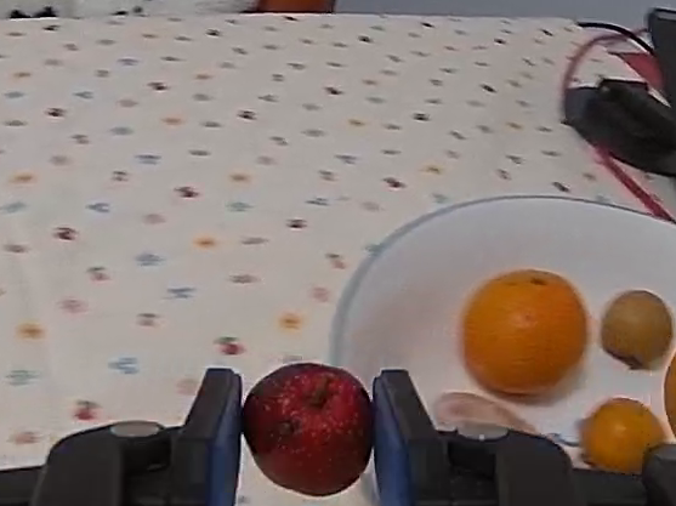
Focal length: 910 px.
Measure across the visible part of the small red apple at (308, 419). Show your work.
True size: about 2.3 cm
Edge pixels: (308, 363), (308, 496)
Apparent size = 496 - 363 = 133 px
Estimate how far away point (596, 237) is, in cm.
32.4
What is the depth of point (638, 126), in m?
0.465
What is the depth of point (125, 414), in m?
0.257
